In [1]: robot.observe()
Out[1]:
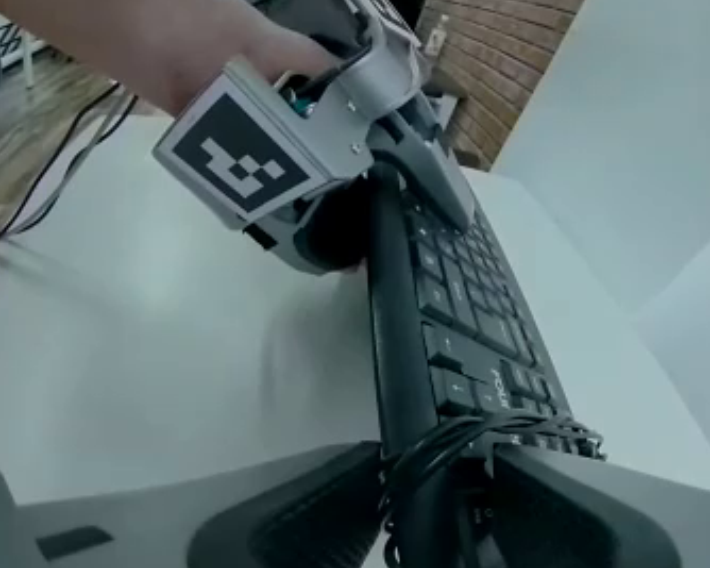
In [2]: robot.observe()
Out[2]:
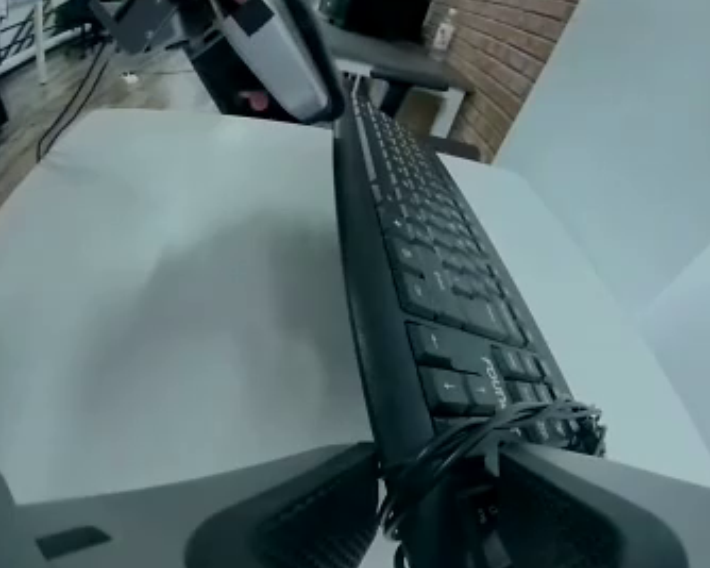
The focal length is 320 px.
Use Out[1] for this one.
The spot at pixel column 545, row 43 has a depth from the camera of 24.9 inches.
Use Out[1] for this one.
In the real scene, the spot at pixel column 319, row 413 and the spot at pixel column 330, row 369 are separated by 1.1 inches, point to point.
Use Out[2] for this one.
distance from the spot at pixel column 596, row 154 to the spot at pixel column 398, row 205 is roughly 13.6 inches
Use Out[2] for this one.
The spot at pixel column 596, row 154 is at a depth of 12.4 inches.
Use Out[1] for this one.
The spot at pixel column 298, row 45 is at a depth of 5.0 inches.
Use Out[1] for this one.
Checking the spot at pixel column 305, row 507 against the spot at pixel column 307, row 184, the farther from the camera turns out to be the spot at pixel column 307, row 184.
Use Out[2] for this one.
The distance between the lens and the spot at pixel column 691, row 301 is 7.6 inches.
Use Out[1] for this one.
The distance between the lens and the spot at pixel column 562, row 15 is 22.2 inches.
